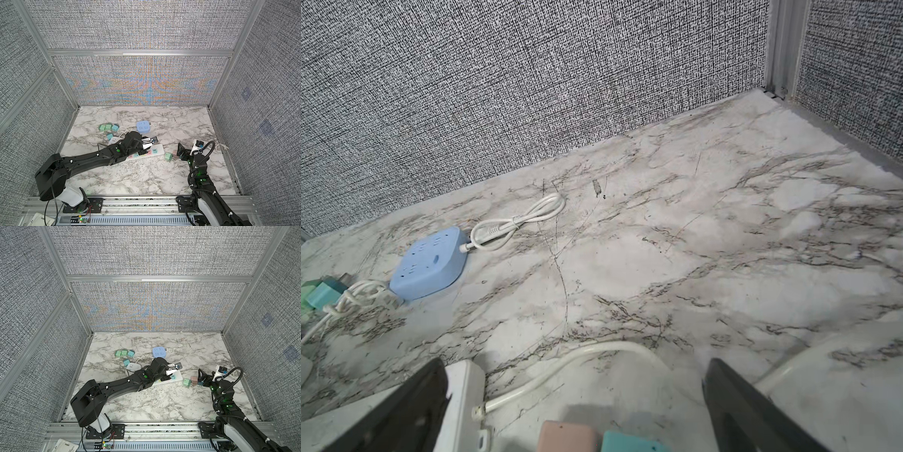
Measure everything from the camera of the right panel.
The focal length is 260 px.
Operator: How far ahead along the tool axis is the teal plug located at (x=636, y=450) from the TCP in mm? No need to be exact. Just the number.
Robot: 24
Operator: Report the distance the pink plug located at (x=567, y=444) lies ahead of the fingertips along the gripper's heading. Give it in mm. No need to be exact. Just the number.
Robot: 32
Operator: What vertical offset, in the gripper frame, lies between the pink plug located at (x=567, y=444) and the gripper's approach axis in mm? No need to be exact. Just the number. Positive means down.
Robot: 109
